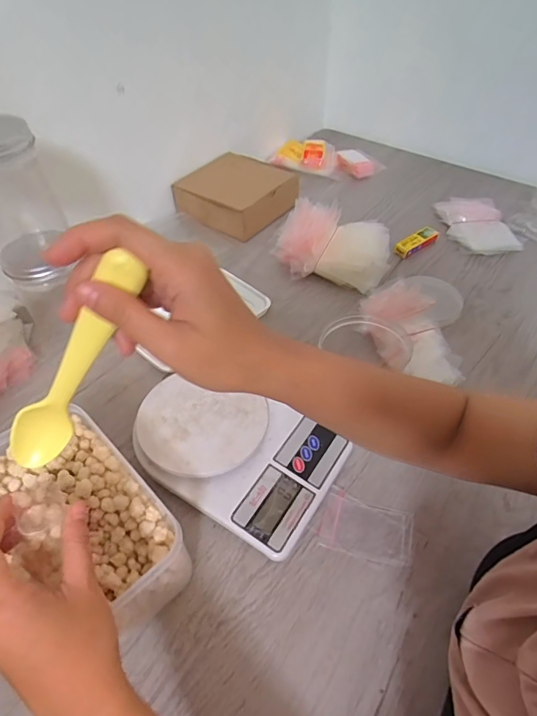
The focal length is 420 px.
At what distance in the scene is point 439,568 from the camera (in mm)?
374

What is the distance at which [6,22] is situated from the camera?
1.129 meters

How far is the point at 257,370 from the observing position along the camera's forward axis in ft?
0.748

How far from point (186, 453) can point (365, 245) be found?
1.400ft

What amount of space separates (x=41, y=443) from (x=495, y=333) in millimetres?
587

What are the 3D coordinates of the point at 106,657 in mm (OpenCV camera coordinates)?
(-92, 172, 235)

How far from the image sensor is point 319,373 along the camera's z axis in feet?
0.847

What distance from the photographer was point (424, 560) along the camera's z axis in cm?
38.0

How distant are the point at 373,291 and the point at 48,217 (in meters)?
0.420

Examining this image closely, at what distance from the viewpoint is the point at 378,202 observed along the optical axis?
3.053ft

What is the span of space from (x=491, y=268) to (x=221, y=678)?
2.302ft

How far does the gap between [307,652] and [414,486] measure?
0.619 feet

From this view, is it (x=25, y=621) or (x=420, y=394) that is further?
(x=420, y=394)

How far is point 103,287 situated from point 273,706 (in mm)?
328

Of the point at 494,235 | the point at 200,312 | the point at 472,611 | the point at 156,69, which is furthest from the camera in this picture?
the point at 156,69

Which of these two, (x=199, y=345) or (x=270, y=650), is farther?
(x=270, y=650)

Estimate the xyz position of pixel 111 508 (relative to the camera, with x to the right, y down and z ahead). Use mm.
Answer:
(-128, 124, 346)

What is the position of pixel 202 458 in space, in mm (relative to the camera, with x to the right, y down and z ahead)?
(-66, 101, 420)

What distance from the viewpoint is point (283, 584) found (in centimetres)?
36.9

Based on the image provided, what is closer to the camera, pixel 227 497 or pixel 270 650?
pixel 270 650

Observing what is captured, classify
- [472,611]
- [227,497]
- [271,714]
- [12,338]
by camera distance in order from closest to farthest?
1. [472,611]
2. [271,714]
3. [227,497]
4. [12,338]

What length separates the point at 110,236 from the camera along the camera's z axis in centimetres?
20.0

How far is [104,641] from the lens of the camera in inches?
9.44
